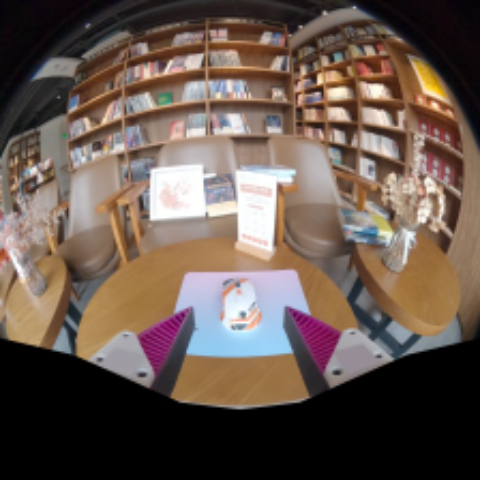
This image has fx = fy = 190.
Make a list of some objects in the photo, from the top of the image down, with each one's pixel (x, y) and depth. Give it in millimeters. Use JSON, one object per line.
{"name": "book", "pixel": [163, 99], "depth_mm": 1386}
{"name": "book", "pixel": [273, 123], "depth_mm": 1680}
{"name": "book", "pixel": [176, 129], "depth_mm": 1659}
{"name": "book", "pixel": [335, 153], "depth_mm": 2411}
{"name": "brown leather chair", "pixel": [217, 155], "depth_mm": 967}
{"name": "book", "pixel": [367, 168], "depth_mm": 1806}
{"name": "book", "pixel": [219, 189], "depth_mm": 926}
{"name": "white framed picture", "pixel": [174, 191], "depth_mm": 900}
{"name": "white sign with wooden base", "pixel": [256, 191], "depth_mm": 415}
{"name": "brown leather chair", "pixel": [311, 213], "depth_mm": 951}
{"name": "brown leather chair", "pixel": [88, 249], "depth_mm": 682}
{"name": "blue pink mouse pad", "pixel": [277, 290], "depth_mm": 380}

